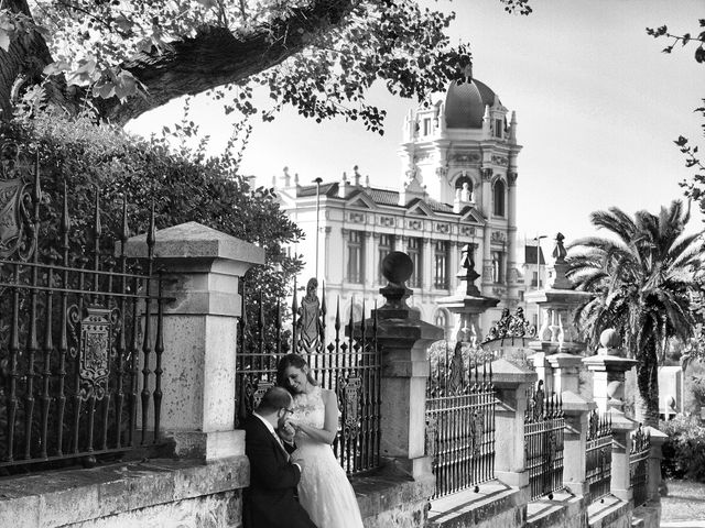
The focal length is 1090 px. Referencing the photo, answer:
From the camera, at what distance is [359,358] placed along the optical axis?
8867 mm

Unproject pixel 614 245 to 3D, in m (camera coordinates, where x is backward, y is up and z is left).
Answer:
(-30.36, 0.51, -7.31)

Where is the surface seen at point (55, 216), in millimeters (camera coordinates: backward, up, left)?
(-6840, 302, 1868)

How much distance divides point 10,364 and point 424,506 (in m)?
5.11

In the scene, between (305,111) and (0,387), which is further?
(305,111)

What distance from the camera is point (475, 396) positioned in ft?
36.7

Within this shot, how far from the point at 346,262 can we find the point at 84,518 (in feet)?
218

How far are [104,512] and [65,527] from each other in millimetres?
266

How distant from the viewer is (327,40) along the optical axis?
48.3 ft

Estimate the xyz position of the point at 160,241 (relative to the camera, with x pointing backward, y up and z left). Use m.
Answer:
(-6.12, 0.13, 1.08)

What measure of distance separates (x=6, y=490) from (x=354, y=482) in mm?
4126

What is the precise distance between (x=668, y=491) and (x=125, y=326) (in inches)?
784

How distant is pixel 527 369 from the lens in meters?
12.1

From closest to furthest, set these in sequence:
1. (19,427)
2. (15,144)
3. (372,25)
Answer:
(19,427) → (15,144) → (372,25)

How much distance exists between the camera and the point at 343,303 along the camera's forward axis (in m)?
72.1

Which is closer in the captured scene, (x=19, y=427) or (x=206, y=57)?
(x=19, y=427)

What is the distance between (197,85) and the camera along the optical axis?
1314cm

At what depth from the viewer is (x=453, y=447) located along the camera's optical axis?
1072 centimetres

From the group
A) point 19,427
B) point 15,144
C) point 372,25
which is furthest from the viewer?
point 372,25

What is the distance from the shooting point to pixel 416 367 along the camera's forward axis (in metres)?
9.02

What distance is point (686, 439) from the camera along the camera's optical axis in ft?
86.1

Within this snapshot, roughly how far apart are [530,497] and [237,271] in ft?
24.7

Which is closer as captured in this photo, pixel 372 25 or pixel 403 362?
pixel 403 362
